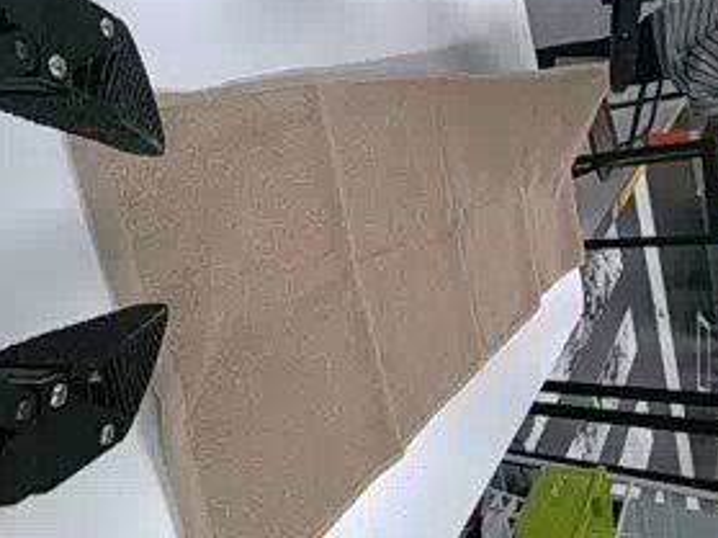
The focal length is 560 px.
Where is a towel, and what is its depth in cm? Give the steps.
Position in the image: (351, 240)
Edge pixels: (338, 78), (352, 498)
Size in pixels = √((352 - 338)² + (498 - 78)²) = 420 px
Actual size ≈ 34.1 cm
Depth = focal length × actual size / size in pixels = 560 × 34.1 / 420 = 45.5 cm
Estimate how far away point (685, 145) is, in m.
1.726
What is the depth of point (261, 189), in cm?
39.2
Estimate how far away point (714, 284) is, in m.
7.523
